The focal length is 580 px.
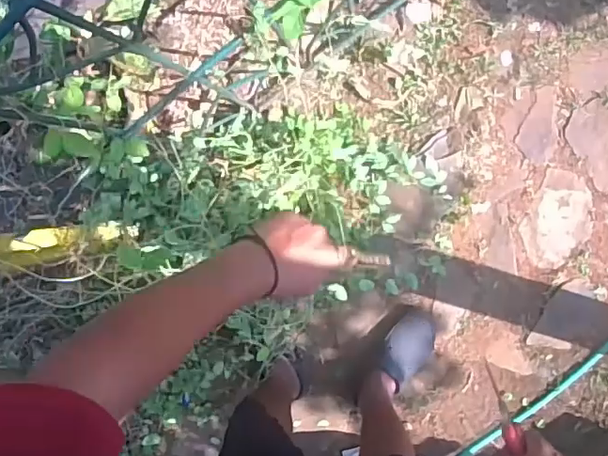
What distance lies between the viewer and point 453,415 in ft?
4.368

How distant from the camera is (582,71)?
47.93 inches

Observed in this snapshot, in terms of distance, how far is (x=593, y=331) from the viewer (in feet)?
4.167

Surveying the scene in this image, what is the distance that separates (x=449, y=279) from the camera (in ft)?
4.291

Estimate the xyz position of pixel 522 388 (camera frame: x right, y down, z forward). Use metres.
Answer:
(0.539, 0.373, 1.298)

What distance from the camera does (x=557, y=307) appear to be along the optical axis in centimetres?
127.0

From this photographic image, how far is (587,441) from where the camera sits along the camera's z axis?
1263 mm

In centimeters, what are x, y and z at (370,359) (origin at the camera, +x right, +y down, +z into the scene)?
(15.9, 30.7, 133.2)

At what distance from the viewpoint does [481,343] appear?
131.0 cm

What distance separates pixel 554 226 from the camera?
127.3 centimetres

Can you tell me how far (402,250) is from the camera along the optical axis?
1.297m

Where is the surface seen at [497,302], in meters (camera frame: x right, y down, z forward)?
(0.455, 0.163, 1.296)
